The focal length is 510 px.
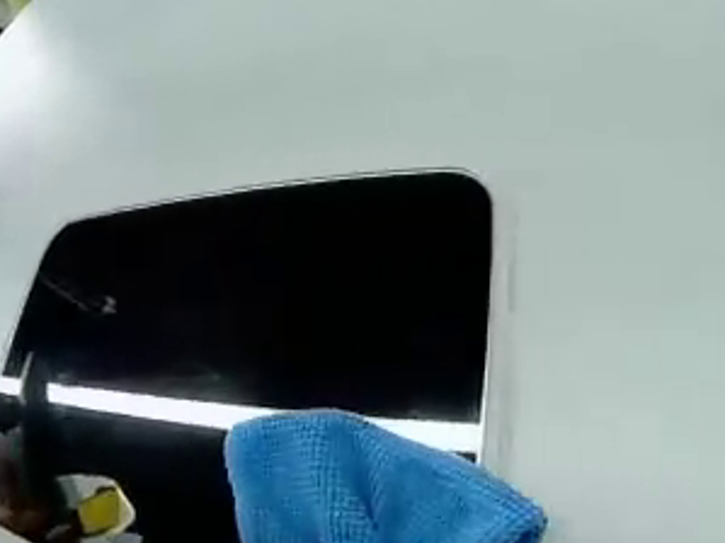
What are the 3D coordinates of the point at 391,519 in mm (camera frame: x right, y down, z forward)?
(7, 58, 109)

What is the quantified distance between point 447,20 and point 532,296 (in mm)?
165

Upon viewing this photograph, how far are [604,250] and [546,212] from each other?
2.4cm

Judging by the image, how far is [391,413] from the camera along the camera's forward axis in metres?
0.142

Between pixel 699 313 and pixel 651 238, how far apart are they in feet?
0.099

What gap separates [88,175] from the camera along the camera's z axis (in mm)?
275

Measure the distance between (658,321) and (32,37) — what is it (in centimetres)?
78.0

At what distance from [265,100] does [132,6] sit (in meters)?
0.314

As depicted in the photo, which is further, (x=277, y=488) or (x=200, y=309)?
(x=200, y=309)

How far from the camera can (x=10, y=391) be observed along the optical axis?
203 millimetres

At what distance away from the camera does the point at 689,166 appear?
16.0 centimetres

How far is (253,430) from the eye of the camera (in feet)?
0.423

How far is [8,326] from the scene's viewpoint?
0.764 ft

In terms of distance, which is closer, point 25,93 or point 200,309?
point 200,309

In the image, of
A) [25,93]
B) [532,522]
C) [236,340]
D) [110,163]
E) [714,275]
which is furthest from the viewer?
[25,93]

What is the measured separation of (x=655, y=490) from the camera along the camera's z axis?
0.113m

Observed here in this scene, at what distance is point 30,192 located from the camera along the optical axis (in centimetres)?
29.8

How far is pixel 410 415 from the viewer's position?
14.0 cm

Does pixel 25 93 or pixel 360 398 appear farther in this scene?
pixel 25 93

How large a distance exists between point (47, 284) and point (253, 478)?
7.06 inches

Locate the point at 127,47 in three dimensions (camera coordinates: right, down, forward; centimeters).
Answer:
(-18.9, -19.4, 36.4)

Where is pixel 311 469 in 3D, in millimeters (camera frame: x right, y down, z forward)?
(-12, 48, 119)

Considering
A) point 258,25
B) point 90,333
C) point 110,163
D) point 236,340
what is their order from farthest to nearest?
point 258,25 → point 110,163 → point 90,333 → point 236,340
